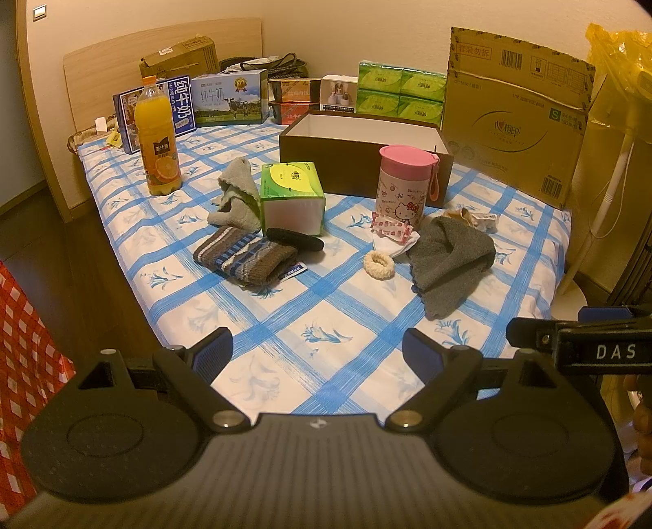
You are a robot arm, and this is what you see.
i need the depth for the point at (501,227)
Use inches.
21.3 inches
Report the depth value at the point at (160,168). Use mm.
590 millimetres
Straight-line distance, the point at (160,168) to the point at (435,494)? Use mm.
706 millimetres
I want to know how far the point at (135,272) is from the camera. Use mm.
427 millimetres
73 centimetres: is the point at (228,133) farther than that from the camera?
yes
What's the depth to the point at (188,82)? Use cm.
89.9 centimetres
